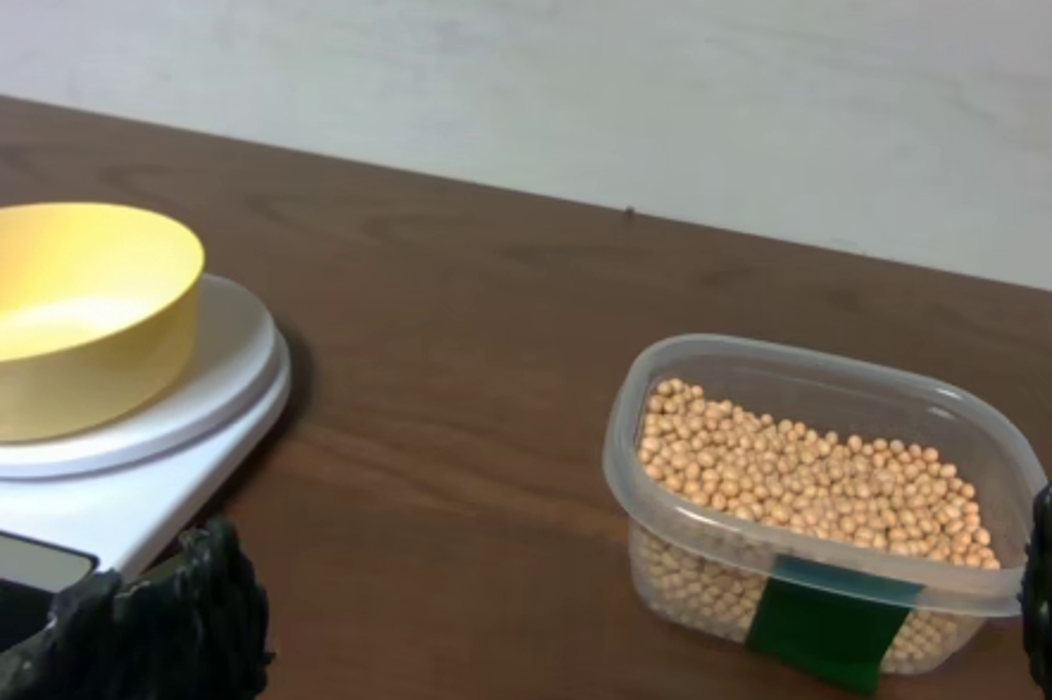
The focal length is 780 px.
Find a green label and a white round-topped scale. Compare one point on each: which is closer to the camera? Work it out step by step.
Green label: at (827, 629), depth ≈ 26.3 cm
White round-topped scale: at (234, 363), depth ≈ 33.2 cm
Compare the depths: 26.3 < 33.2
Closer: green label
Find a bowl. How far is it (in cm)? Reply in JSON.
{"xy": [27, 296], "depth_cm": 32.7}
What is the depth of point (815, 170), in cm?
58.3
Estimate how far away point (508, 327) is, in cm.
45.7
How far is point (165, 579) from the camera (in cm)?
8.2
